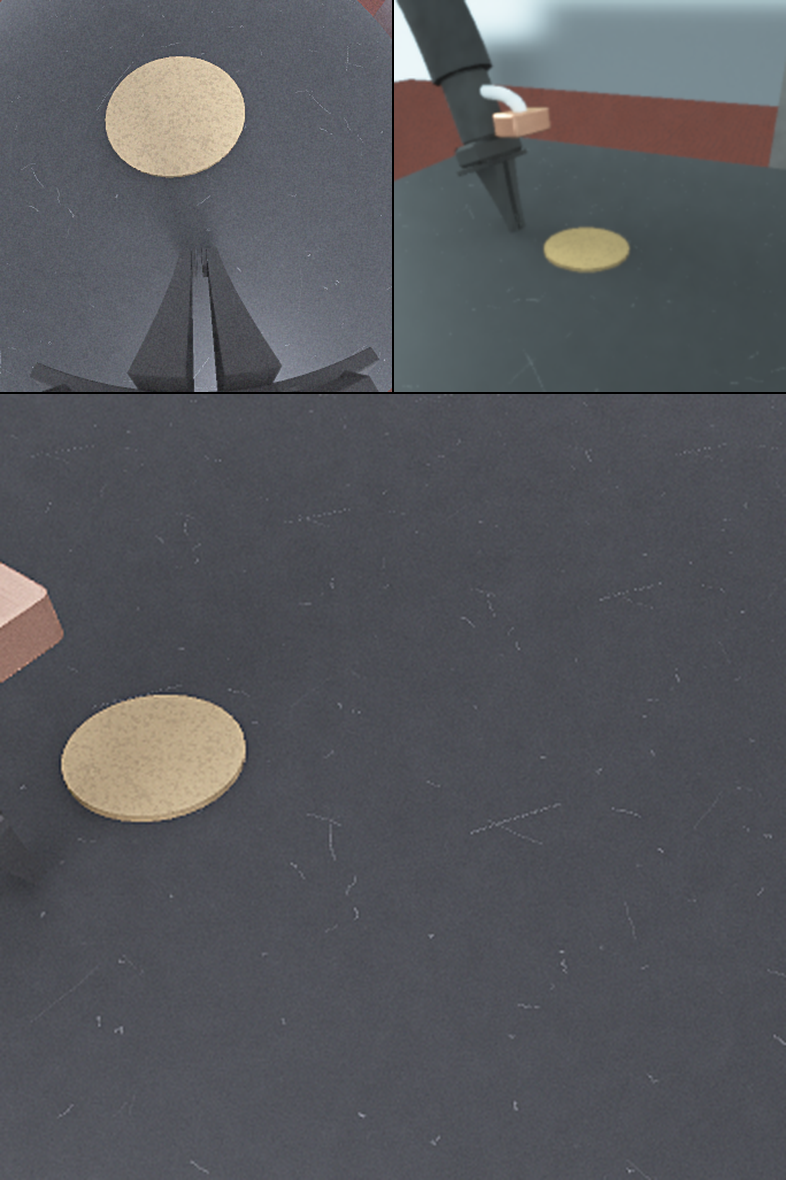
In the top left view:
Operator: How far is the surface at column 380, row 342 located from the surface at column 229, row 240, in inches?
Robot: roughly 7.3 inches
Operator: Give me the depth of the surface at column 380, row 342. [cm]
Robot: roughly 10.1 centimeters
